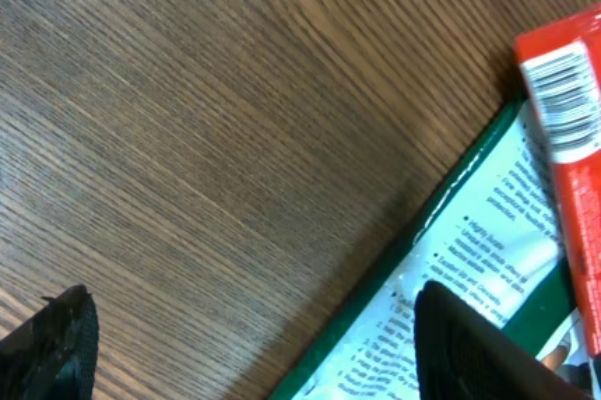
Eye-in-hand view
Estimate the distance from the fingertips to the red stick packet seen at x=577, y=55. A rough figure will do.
0.11 meters.

